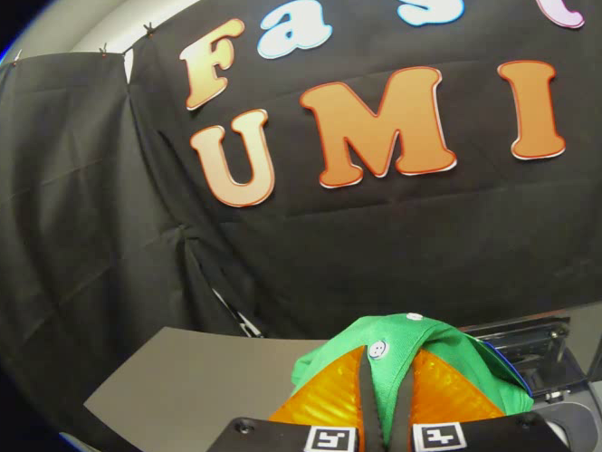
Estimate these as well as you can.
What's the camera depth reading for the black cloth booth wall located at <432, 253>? around 75.9cm
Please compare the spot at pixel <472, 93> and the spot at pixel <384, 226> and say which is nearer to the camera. the spot at pixel <472, 93>
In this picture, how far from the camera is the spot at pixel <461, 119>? around 62.3cm
